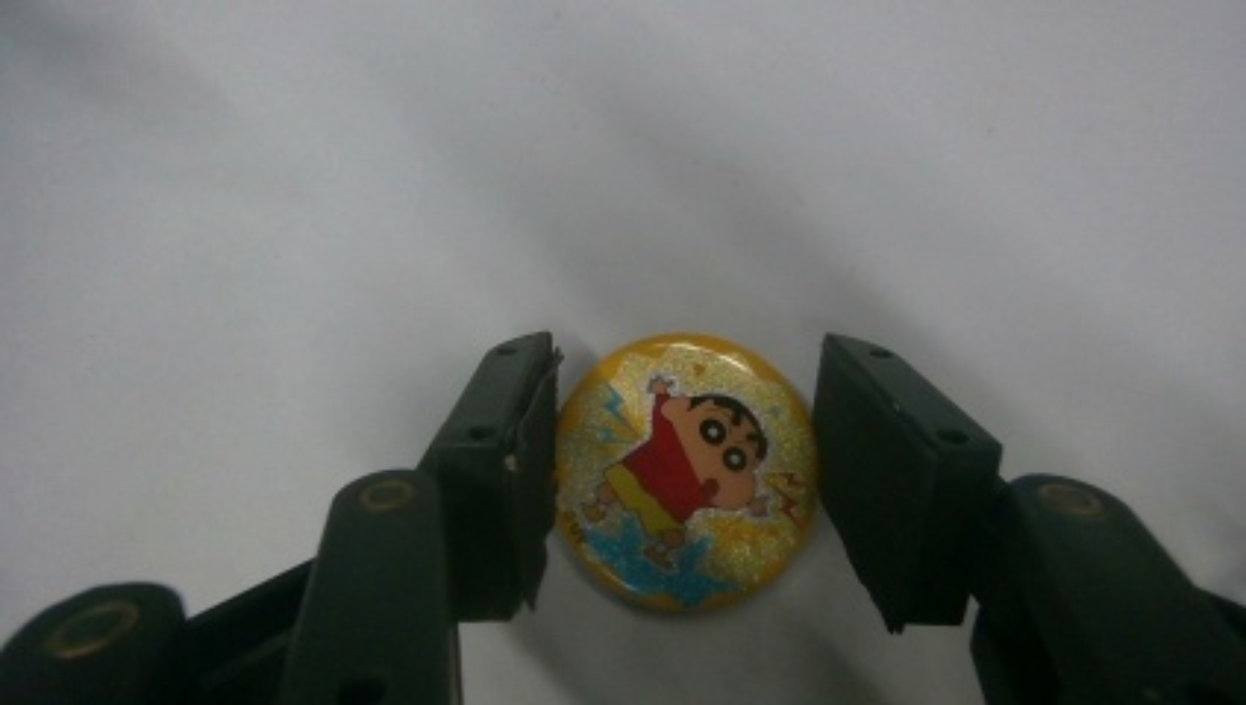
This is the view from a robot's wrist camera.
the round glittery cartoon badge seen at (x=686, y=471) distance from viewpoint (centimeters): 8.6
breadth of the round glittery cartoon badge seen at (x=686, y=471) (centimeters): 3.5
